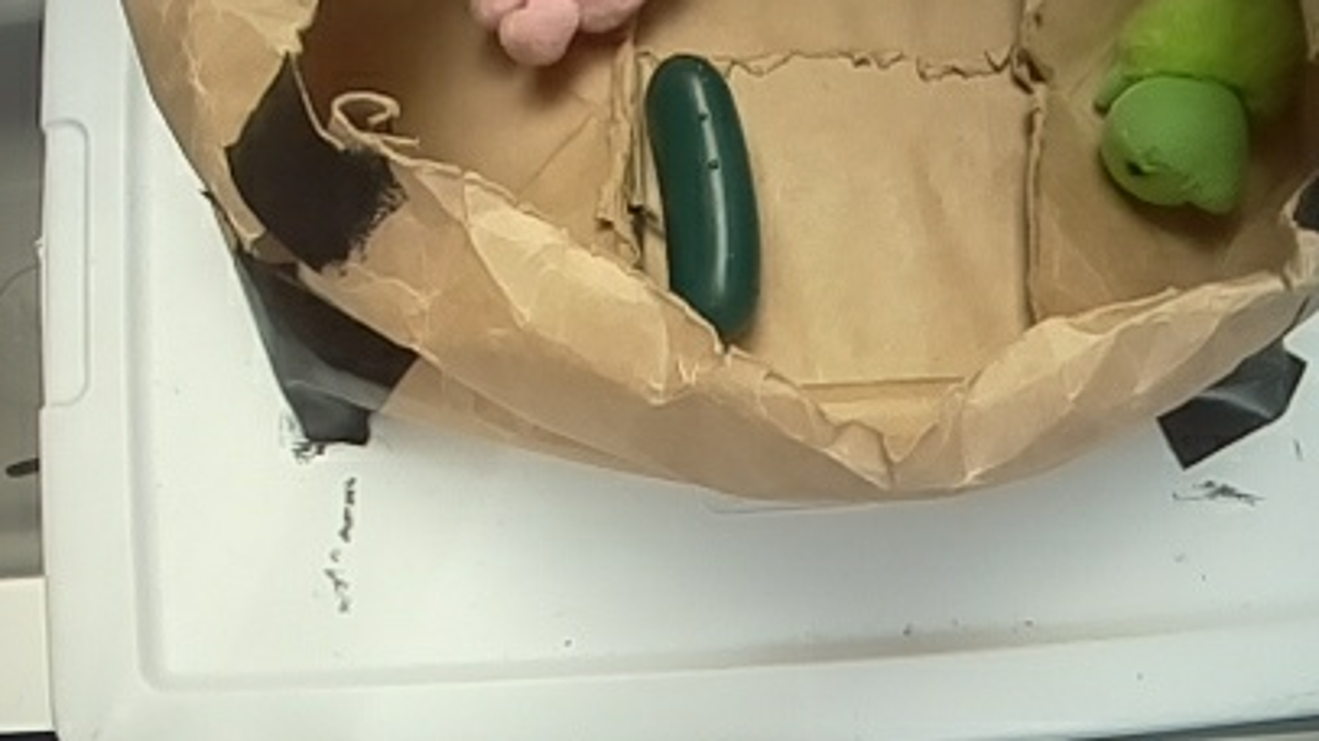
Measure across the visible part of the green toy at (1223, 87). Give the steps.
Real size ≈ 4.3 cm
Edge pixels: (1119, 49), (1280, 109)
Size in the image = √((1280 - 1119)² + (109 - 49)²) = 172 px
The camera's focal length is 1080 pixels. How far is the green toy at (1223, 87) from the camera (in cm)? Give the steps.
Depth = focal length × real size / size in the image = 1080 × 4.3 / 172 = 27.0 cm
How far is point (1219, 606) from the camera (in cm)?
27.4
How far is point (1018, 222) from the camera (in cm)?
28.3
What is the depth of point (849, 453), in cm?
16.0
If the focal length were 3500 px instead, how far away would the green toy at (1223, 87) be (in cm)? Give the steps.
Depth = focal length × real size / size in the image = 3500 × 4.3 / 172 = 87.5 cm
